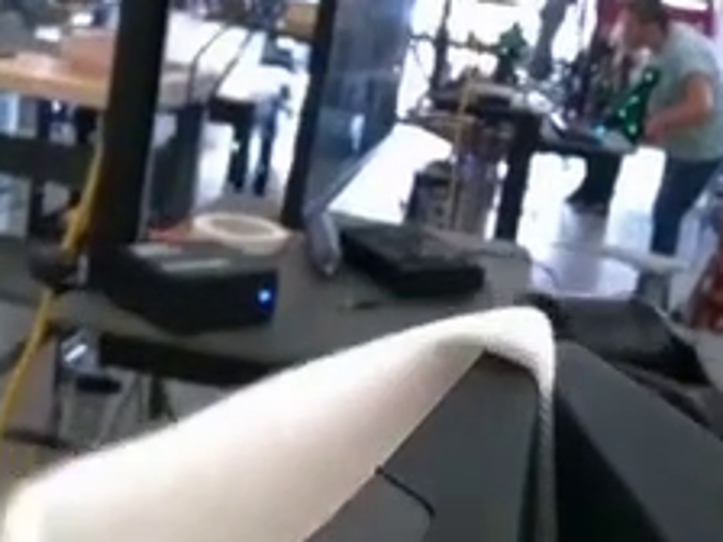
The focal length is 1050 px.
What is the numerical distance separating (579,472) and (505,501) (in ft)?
0.052

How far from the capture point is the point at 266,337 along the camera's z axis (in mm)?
952

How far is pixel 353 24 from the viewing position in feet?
3.712

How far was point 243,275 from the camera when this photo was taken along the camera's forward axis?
3.107 ft

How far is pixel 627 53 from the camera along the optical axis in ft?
11.827

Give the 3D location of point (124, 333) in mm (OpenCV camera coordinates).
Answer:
(-204, 54, 933)

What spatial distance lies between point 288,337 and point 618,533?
886mm

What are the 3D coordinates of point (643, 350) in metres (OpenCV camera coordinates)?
(0.158, 0.044, 0.574)

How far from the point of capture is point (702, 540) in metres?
0.065

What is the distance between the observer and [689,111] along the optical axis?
11.211ft

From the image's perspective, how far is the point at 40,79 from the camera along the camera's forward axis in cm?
229.6

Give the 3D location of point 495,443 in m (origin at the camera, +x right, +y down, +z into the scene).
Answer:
(0.010, 0.013, 0.080)

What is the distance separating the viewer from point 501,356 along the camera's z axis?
0.326 feet

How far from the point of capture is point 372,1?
4.074 feet
